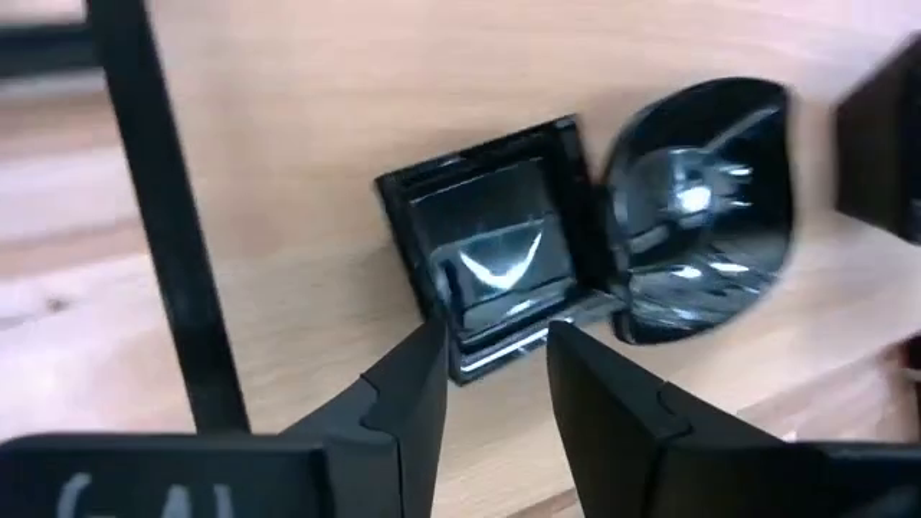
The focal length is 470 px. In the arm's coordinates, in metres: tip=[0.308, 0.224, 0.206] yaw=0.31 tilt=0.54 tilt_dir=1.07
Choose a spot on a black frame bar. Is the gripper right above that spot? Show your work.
Black frame bar: at (212, 361)
Going straight down, the gripper lands at: (456, 328)
Gap right in the picture ~ -0.065 m
Gap up in the picture ~ -0.006 m
Picture right, in the arm's axes = (cos(yaw), sin(yaw)) = (cos(0.31), sin(0.31)) = (0.952, 0.305)
Picture up, in the arm's axes = (-sin(yaw), cos(yaw)) = (-0.305, 0.952)
Move = gap right * picture right + gap up * picture up = -0.065 * (0.952, 0.305) + (-0.006) * (-0.305, 0.952) = (-0.060, -0.026) m
Target = tip + move = (0.308, 0.224) + (-0.060, -0.026) = (0.248, 0.198) m
Distance to move = sqrt((-0.060)**2 + (-0.026)**2) = 0.065 m
Lined up (within 0.02 m)? 0.065 >= 0.02, so no
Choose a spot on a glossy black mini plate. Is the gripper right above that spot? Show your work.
Glossy black mini plate: at (491, 207)
Going straight down, the gripper lands at: (456, 328)
Gap right in the picture ~ 0.010 m
Gap up in the picture ~ 0.036 m
Picture right, in the arm's axes = (cos(yaw), sin(yaw)) = (cos(0.31), sin(0.31)) = (0.952, 0.305)
Picture up, in the arm's axes = (-sin(yaw), cos(yaw)) = (-0.305, 0.952)
Move = gap right * picture right + gap up * picture up = 0.010 * (0.952, 0.305) + 0.036 * (-0.305, 0.952) = (-0.001, 0.037) m
Target = tip + move = (0.308, 0.224) + (-0.001, 0.037) = (0.307, 0.261) m
Distance to move = sqrt((-0.001)**2 + 0.037**2) = 0.037 m
Lined up (within 0.02 m)? 0.037 >= 0.02, so no
